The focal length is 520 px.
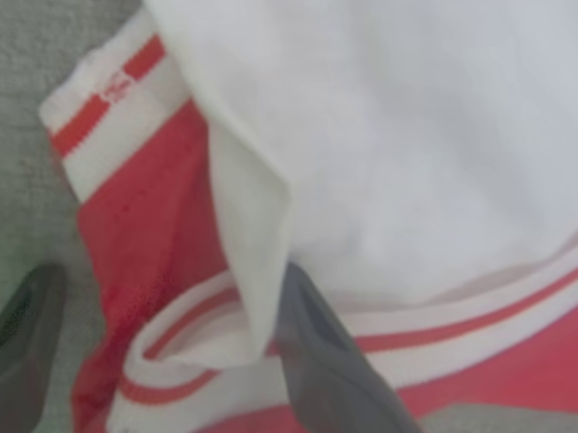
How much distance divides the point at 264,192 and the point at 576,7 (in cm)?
7.9

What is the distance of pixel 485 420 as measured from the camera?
165 millimetres

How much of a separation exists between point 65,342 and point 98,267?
0.72 inches

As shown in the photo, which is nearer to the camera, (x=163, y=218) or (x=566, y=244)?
(x=163, y=218)

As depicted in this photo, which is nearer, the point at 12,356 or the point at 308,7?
the point at 12,356

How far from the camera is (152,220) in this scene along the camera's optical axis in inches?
3.54

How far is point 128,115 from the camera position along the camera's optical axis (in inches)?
3.31

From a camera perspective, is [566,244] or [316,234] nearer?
[316,234]

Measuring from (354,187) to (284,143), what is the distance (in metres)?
0.018

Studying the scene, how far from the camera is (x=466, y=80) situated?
0.110 meters

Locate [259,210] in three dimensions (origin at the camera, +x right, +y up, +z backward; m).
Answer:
(-0.006, 0.001, -0.095)

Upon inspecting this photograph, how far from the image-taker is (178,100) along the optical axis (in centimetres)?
8.9

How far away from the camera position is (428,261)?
120mm

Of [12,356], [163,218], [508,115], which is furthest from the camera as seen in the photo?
[508,115]

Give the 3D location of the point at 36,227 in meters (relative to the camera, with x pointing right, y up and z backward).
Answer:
(-0.043, -0.002, -0.083)

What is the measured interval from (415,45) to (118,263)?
6.8cm

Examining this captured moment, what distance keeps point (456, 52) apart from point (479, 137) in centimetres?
1.8

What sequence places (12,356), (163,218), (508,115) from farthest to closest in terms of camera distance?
(508,115) → (163,218) → (12,356)

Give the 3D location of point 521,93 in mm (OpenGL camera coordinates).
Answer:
(46, 25, -117)

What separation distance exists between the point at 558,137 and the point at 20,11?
0.359 ft

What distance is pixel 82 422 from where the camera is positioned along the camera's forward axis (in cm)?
9.9

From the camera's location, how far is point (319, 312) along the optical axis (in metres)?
0.089

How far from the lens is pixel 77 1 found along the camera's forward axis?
7.9 cm
